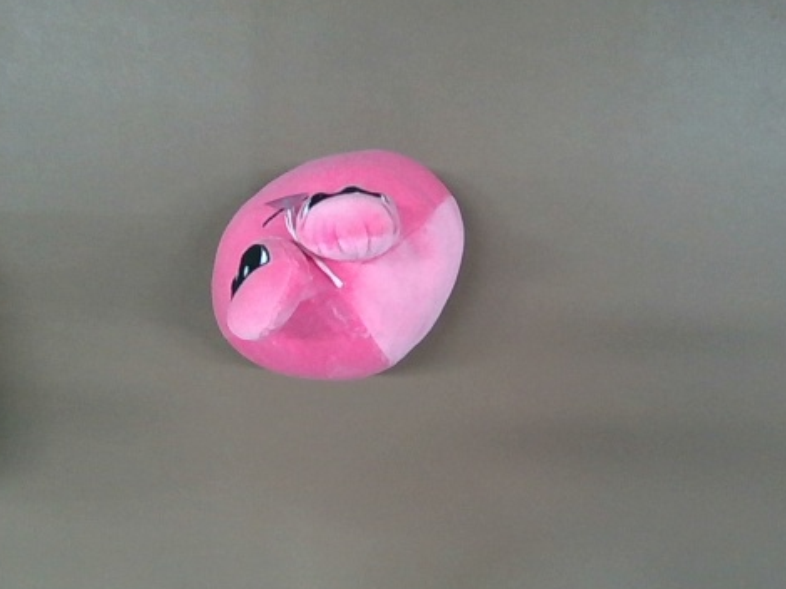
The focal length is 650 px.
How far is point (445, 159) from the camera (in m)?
0.50
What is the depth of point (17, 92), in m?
0.48
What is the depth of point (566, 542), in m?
0.62
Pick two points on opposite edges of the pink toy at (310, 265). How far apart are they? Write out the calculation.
Physical size ≈ 16.3 cm
Edge pixels: (214, 265), (459, 265)
Size in the image = 459 − 214 = 245 px
